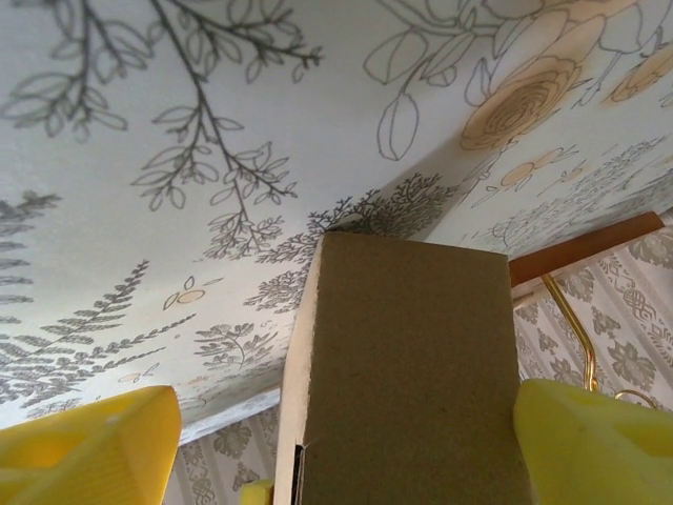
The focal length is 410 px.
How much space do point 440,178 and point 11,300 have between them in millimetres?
95

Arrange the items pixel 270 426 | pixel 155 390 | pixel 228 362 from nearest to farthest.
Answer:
pixel 155 390 → pixel 228 362 → pixel 270 426

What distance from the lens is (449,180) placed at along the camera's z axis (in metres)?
0.108

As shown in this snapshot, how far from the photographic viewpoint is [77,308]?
3.43 inches

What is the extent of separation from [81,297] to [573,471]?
0.099m

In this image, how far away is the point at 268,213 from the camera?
0.084 m

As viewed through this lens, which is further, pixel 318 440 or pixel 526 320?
pixel 526 320

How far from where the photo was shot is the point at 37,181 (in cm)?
5.1

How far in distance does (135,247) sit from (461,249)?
0.075 metres

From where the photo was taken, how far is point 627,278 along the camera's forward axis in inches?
20.74

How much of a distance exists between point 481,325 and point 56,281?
90 millimetres

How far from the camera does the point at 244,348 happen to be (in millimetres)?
192

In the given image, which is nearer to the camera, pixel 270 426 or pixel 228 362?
pixel 228 362

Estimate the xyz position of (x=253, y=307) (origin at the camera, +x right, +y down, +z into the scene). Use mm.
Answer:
(-29, 19, 140)

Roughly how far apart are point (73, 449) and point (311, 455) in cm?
4.1

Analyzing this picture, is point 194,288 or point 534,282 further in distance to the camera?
point 534,282

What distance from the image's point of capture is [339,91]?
0.060 metres

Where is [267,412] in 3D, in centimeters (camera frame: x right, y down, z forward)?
(-13.2, 29.1, 74.5)

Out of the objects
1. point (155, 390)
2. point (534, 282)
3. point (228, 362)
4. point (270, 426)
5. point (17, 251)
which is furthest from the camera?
point (270, 426)

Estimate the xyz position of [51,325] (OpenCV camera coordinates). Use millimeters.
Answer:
(-64, 16, 89)

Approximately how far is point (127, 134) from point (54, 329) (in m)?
0.065

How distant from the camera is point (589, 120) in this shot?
0.110 m

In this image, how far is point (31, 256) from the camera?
6.5 cm
